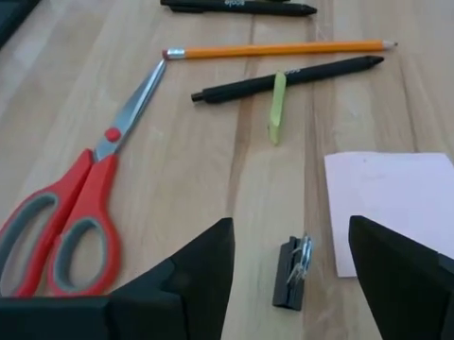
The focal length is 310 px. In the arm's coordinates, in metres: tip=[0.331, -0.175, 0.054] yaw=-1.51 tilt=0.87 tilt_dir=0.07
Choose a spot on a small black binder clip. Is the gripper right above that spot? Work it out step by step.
Small black binder clip: at (292, 275)
Spot straight below the gripper: (281, 266)
Error right in the image: about 0.006 m
Error up in the image: about -0.004 m
Image right, in the arm's axes = (cos(yaw), sin(yaw)) = (cos(-1.51), sin(-1.51)) = (0.061, -0.998)
Image up, in the arm's axes = (-sin(yaw), cos(yaw)) = (0.998, 0.061)
Move = error right * image right + error up * image up = 0.006 * (0.061, -0.998) + (-0.004) * (0.998, 0.061) = (-0.004, -0.006) m
Target = tip + move = (0.331, -0.175) + (-0.004, -0.006) = (0.327, -0.181) m
Distance to move = sqrt((-0.004)^2 + (-0.006)^2) = 0.007 m
Lined up (within 0.02 m)? 0.007 < 0.02, so yes
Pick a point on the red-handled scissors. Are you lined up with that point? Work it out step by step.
Red-handled scissors: at (65, 222)
Spot straight below the gripper: (281, 266)
Error right in the image: about -0.131 m
Error up in the image: about 0.028 m
Image right, in the arm's axes = (cos(yaw), sin(yaw)) = (cos(-1.51), sin(-1.51)) = (0.061, -0.998)
Image up, in the arm's axes = (-sin(yaw), cos(yaw)) = (0.998, 0.061)
Move = error right * image right + error up * image up = -0.131 * (0.061, -0.998) + 0.028 * (0.998, 0.061) = (0.020, 0.132) m
Target = tip + move = (0.331, -0.175) + (0.020, 0.132) = (0.351, -0.043) m
Distance to move = sqrt(0.020^2 + 0.132^2) = 0.134 m
Lined up (within 0.02 m)? 0.134 >= 0.02, so no
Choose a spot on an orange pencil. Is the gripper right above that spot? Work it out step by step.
Orange pencil: at (278, 47)
Spot straight below the gripper: (281, 266)
Error right in the image: about 0.003 m
Error up in the image: about 0.171 m
Image right, in the arm's axes = (cos(yaw), sin(yaw)) = (cos(-1.51), sin(-1.51)) = (0.061, -0.998)
Image up, in the arm's axes = (-sin(yaw), cos(yaw)) = (0.998, 0.061)
Move = error right * image right + error up * image up = 0.003 * (0.061, -0.998) + 0.171 * (0.998, 0.061) = (0.171, 0.007) m
Target = tip + move = (0.331, -0.175) + (0.171, 0.007) = (0.502, -0.168) m
Distance to move = sqrt(0.171^2 + 0.007^2) = 0.171 m
Lined up (within 0.02 m)? 0.171 >= 0.02, so no
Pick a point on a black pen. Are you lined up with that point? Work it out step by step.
Black pen: at (291, 78)
Spot straight below the gripper: (281, 266)
Error right in the image: about 0.012 m
Error up in the image: about 0.136 m
Image right, in the arm's axes = (cos(yaw), sin(yaw)) = (cos(-1.51), sin(-1.51)) = (0.061, -0.998)
Image up, in the arm's axes = (-sin(yaw), cos(yaw)) = (0.998, 0.061)
Move = error right * image right + error up * image up = 0.012 * (0.061, -0.998) + 0.136 * (0.998, 0.061) = (0.136, -0.004) m
Target = tip + move = (0.331, -0.175) + (0.136, -0.004) = (0.467, -0.179) m
Distance to move = sqrt(0.136^2 + (-0.004)^2) = 0.136 m
Lined up (within 0.02 m)? 0.136 >= 0.02, so no
